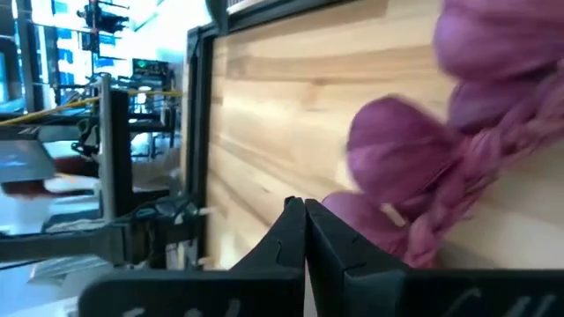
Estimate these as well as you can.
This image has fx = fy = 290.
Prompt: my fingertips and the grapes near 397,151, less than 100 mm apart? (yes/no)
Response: yes

